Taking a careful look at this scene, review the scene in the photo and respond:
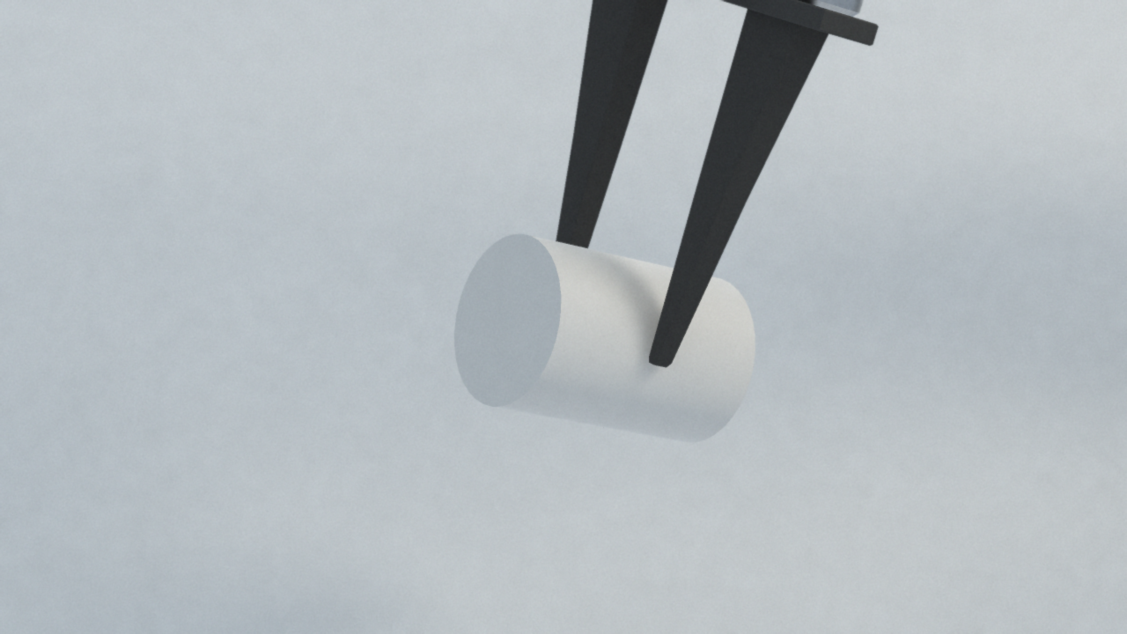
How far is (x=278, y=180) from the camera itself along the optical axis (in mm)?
1161

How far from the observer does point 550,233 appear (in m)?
1.133

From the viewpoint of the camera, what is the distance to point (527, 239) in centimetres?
88.2

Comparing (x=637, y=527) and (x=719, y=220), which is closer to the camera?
(x=719, y=220)

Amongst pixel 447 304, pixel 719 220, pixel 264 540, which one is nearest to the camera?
pixel 719 220

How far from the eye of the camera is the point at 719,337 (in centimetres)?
89.9

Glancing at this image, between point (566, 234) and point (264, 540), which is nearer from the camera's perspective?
point (566, 234)

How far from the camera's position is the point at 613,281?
2.892 ft

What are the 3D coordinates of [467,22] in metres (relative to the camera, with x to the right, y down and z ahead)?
(-0.037, -0.113, 1.249)

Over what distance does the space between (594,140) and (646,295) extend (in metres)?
0.054

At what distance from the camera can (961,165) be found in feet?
3.827

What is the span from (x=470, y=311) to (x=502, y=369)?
0.079ft

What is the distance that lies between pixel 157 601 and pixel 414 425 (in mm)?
113

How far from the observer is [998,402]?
1053mm

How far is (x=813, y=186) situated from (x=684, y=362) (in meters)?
0.276

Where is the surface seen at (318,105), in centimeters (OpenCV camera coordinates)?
(-9.0, -7.8, 120.2)

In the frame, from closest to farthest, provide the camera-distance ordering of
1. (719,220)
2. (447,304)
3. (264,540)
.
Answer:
(719,220) → (264,540) → (447,304)

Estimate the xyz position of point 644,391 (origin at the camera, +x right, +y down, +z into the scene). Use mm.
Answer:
(22, 20, 888)

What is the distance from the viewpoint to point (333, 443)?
103.8 cm

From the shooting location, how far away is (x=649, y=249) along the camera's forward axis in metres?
1.125

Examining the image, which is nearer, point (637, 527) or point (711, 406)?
point (711, 406)

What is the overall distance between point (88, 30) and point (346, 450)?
0.284 meters

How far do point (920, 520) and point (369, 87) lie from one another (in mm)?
313
